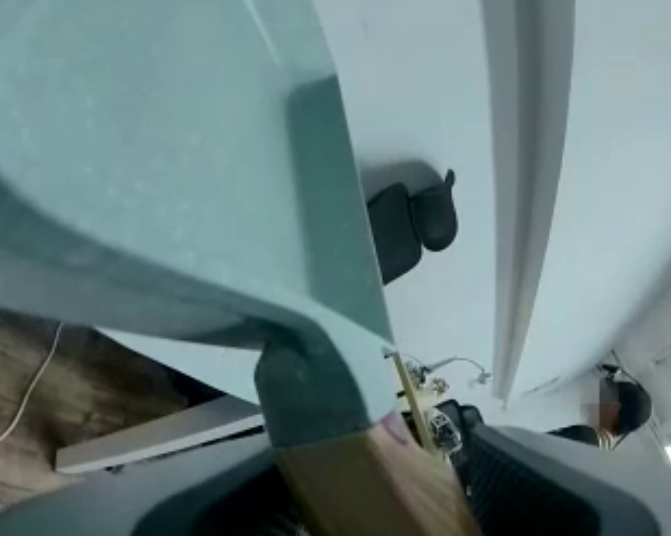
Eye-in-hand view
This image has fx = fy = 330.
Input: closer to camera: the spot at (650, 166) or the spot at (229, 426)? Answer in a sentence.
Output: That's the spot at (229, 426).
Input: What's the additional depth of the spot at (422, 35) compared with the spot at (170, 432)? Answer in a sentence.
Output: The gap is 120 mm.
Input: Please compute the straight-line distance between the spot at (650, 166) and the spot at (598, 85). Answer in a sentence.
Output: They're about 571 mm apart.
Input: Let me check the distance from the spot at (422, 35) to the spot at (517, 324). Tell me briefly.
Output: 1783 mm
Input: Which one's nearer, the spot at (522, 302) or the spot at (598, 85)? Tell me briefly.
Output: Should be the spot at (598, 85).
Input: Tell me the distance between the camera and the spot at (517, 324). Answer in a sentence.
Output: It's roughly 1842 mm from the lens.
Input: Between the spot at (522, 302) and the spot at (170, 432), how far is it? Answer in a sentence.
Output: I get 1719 mm.
